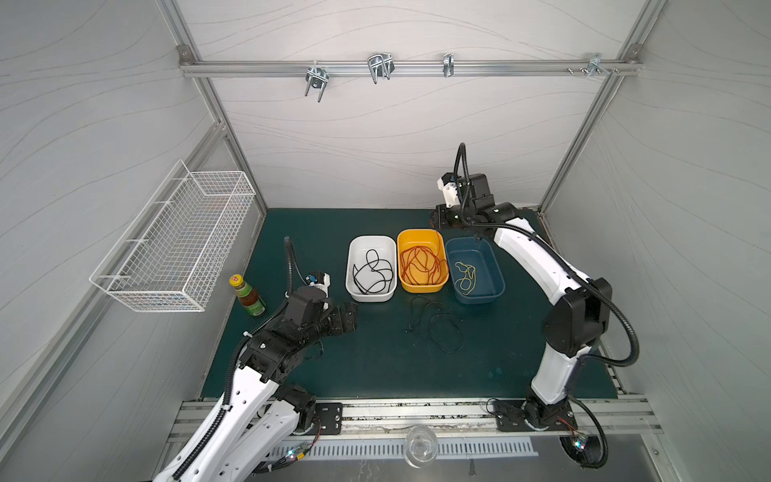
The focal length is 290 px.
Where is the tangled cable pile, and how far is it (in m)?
(434, 317), 0.919 m
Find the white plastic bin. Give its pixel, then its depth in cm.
(371, 271), 102.0 cm
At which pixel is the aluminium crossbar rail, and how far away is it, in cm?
(317, 70), 79.0 cm
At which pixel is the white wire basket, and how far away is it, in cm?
(166, 252), 68.6 cm
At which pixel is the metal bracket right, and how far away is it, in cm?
(594, 64), 78.1 cm
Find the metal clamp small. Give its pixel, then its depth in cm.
(448, 66), 80.0 cm
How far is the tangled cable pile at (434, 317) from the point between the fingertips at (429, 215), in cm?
31.8
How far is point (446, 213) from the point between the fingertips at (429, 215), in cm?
11.2
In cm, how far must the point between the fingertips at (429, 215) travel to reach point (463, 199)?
19.6
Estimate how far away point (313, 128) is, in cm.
98.3
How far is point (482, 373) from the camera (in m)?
0.822
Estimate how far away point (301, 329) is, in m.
0.530
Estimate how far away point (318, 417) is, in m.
0.743
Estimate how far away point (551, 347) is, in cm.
53.6
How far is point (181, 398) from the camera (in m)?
0.769
